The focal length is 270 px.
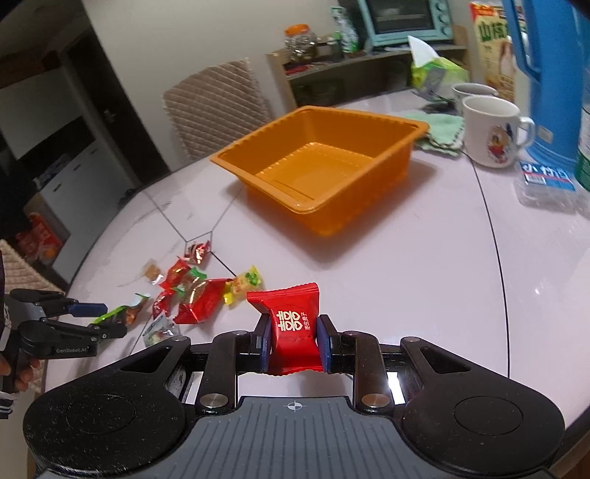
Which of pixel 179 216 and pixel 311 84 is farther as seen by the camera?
pixel 311 84

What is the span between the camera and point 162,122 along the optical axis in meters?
1.255

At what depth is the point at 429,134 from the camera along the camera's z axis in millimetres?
348

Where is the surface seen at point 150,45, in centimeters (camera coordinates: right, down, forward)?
(-73.2, -106.5, 95.1)

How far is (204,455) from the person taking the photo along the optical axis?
1.54 inches

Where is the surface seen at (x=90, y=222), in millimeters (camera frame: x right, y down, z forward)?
(-1928, -304, 2068)

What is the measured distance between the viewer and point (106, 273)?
431 millimetres

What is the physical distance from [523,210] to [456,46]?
46.39 inches

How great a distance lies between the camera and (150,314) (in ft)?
1.040

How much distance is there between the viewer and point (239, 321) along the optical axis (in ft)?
0.882

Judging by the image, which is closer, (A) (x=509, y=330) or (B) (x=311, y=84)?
(A) (x=509, y=330)

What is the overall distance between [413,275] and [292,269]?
0.411 feet

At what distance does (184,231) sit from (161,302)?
0.161 metres

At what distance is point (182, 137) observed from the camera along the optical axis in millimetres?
1119

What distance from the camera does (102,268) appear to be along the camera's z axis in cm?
45.4

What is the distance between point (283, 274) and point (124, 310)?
209 mm

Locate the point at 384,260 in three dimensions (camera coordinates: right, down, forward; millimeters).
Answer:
(89, 6, 263)

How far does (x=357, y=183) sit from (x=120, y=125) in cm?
325.9

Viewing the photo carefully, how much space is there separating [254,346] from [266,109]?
3.984 feet

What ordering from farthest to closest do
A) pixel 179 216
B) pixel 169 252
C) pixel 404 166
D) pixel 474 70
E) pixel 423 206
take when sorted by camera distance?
pixel 474 70, pixel 179 216, pixel 169 252, pixel 404 166, pixel 423 206

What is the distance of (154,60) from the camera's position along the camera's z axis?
1.013 metres

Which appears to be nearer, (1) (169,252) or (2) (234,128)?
(1) (169,252)

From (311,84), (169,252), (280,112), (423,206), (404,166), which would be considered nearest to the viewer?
(423,206)
